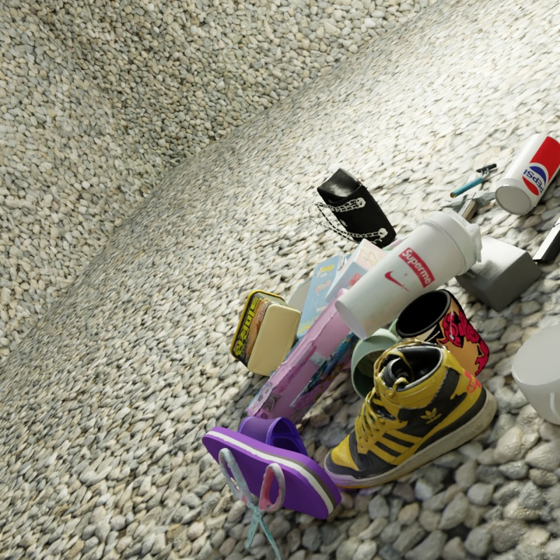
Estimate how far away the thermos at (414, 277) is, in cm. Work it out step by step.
Edge pixels: (352, 332), (476, 224)
Real size parallel to the image plane: about 22.7 cm
Size in the image = sqrt((476 - 352)^2 + (332 - 224)^2) = 164 px
Focal length: about 710 px
Depth = focal length * real size / size in the image = 710 * 22.7 / 164 = 98.3 cm
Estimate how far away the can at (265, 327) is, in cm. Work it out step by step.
Edge pixels: (278, 295), (252, 372)
Real size parallel to the image plane: about 14.3 cm
Size in the image = sqrt((278 - 252)^2 + (372 - 295)^2) = 81 px
Depth = focal length * real size / size in the image = 710 * 14.3 / 81 = 125.3 cm
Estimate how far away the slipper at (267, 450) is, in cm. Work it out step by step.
Edge pixels: (223, 427), (321, 519)
Real size parallel to the image plane: about 17.7 cm
Size in the image = sqrt((321 - 223)^2 + (519 - 427)^2) = 134 px
Depth = focal length * real size / size in the image = 710 * 17.7 / 134 = 93.8 cm
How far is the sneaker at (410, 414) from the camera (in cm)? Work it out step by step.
Edge pixels: (323, 466), (481, 383)
Real size parallel to the image plane: about 21.3 cm
Size in the image = sqrt((481 - 323)^2 + (466 - 383)^2) = 178 px
Depth = focal length * real size / size in the image = 710 * 21.3 / 178 = 85.0 cm
